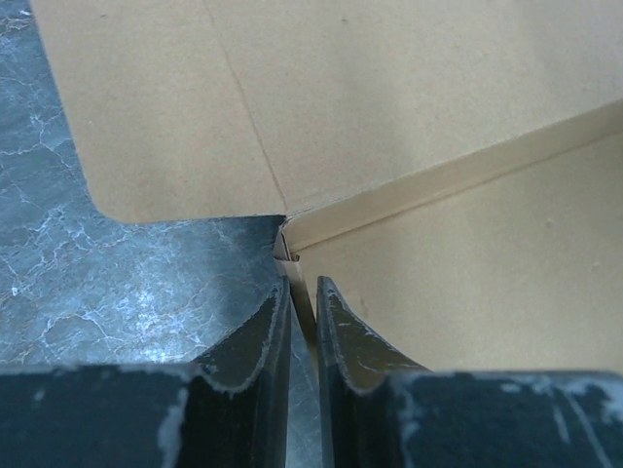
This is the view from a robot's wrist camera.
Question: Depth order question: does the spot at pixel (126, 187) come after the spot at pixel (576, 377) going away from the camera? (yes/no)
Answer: Yes

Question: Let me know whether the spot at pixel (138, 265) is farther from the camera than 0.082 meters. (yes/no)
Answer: Yes

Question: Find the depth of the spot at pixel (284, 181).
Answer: Approx. 0.192 meters

